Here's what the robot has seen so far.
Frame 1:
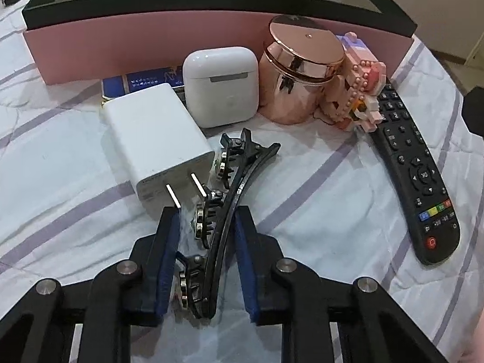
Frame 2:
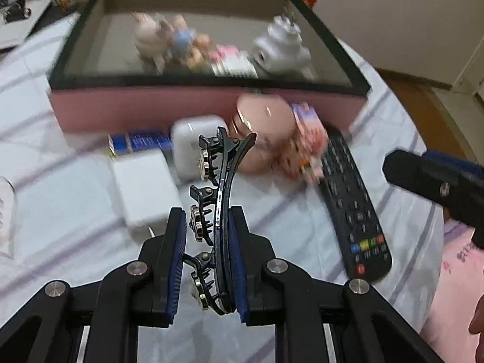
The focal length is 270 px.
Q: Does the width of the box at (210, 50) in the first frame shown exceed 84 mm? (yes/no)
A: no
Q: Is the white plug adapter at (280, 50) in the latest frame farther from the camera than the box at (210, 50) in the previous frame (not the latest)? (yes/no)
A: yes
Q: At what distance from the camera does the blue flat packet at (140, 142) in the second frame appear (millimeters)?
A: 206
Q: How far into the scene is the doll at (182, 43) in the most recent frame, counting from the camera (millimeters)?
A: 251
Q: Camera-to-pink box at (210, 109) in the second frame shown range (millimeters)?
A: 219
